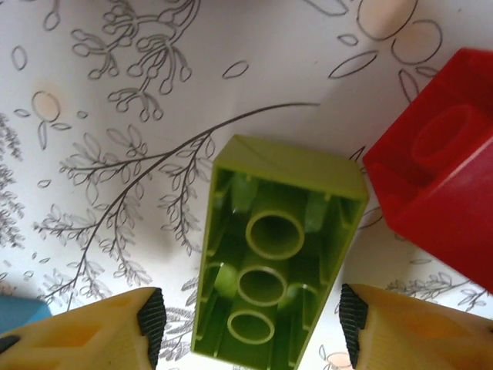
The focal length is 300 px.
Going straight to the lime green lego seen at 286,203 from the red lego seen at 430,165, does the wrist move toward the image's left or right side?
=> left
With x increasing to the right across the image, is the x-coordinate of the red lego seen at 430,165 greater than that of the lime green lego seen at 286,203?
=> yes
